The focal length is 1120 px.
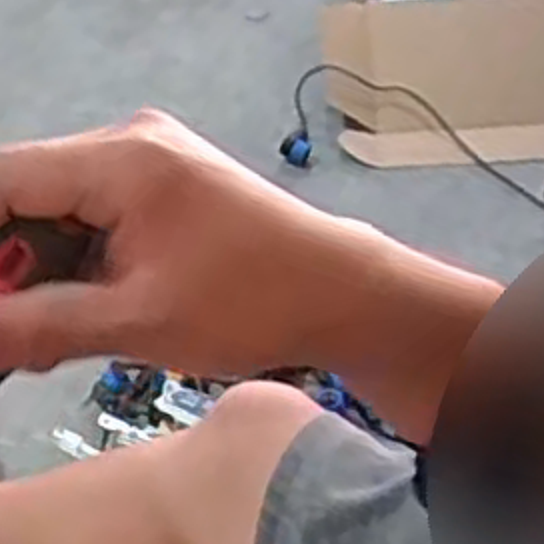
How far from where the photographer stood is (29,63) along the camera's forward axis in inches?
63.89

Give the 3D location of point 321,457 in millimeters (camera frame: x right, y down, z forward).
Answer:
(29, 109, 665)

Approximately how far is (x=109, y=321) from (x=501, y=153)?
1378 mm

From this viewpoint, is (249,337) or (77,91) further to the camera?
(77,91)

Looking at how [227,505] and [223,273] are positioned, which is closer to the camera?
[223,273]

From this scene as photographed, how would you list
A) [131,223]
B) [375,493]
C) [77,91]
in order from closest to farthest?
[131,223], [375,493], [77,91]

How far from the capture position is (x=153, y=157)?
1.053 feet

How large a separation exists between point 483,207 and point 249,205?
1.19 metres

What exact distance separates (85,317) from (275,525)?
372 millimetres

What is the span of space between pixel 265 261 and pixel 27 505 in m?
0.58

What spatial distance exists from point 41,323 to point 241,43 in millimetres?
1477

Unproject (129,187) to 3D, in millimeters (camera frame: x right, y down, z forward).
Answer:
(-41, -25, 321)

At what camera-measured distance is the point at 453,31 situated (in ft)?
5.49

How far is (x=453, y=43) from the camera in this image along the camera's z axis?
165.9cm

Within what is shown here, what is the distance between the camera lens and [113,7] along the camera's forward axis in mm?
1926

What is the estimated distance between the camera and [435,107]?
1.62m

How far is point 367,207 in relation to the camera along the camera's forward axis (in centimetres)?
150.5

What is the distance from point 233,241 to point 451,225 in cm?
116.9

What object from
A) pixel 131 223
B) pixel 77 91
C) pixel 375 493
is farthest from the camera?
pixel 77 91

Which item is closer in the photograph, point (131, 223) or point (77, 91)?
point (131, 223)

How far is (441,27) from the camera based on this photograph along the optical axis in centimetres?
167.8

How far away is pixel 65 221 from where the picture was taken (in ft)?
1.07

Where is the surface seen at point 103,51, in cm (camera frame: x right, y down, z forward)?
(-27.8, -36.4, 183.5)
